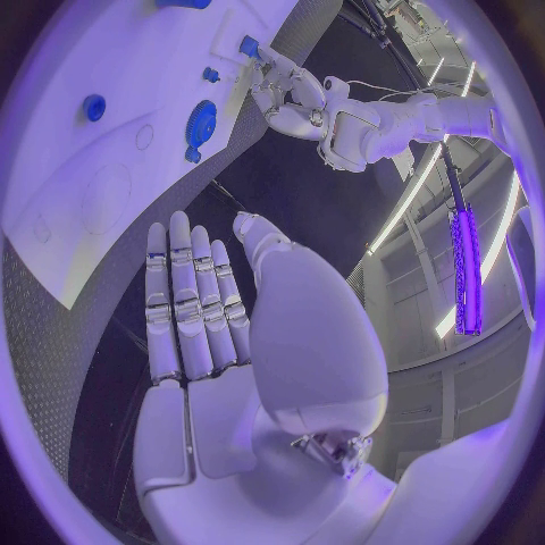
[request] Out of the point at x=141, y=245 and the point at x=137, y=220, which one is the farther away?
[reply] The point at x=141, y=245
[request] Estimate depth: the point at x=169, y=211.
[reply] ~244 mm
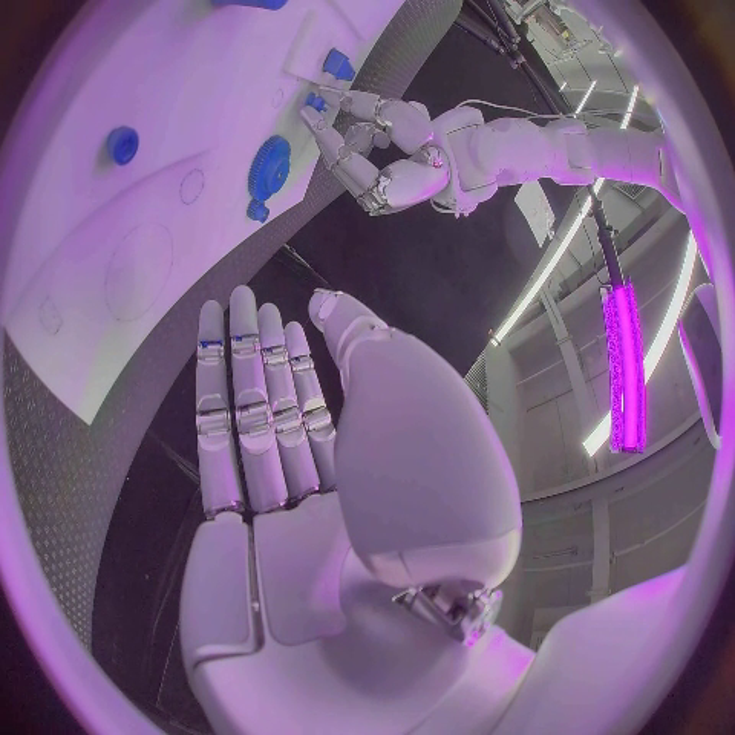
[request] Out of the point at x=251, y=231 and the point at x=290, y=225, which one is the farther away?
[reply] The point at x=290, y=225
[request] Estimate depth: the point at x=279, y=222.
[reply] ~287 mm
